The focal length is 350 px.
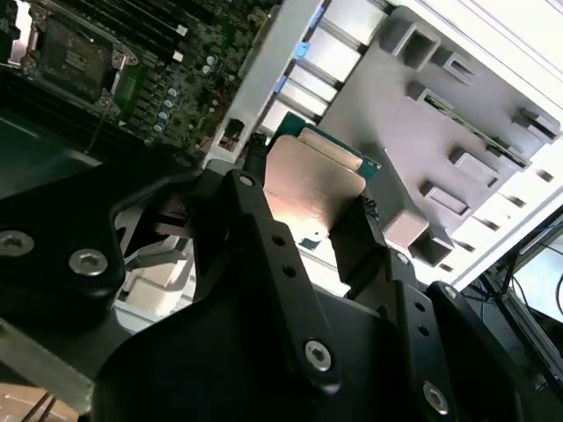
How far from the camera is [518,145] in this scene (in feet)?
1.206

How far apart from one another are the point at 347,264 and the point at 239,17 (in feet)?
0.853

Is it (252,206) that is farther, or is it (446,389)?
(252,206)

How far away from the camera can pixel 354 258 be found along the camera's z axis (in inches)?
5.27

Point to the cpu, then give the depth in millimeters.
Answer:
(312, 186), 145 millimeters

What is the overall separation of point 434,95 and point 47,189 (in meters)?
0.329

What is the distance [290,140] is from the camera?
0.439ft

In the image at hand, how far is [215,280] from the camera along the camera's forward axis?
94mm

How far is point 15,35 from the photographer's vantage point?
31.5 centimetres

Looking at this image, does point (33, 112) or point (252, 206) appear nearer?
point (252, 206)

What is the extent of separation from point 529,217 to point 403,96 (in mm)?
233

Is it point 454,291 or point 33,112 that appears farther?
point 33,112

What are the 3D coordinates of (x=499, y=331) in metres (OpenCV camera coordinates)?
(1.066, 0.592, 1.678)

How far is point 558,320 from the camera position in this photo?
1.509 meters

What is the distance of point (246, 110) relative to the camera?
0.196m

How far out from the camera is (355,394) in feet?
0.214

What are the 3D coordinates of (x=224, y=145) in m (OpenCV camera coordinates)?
(-0.033, -0.038, 0.207)

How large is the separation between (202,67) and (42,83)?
15.9 centimetres
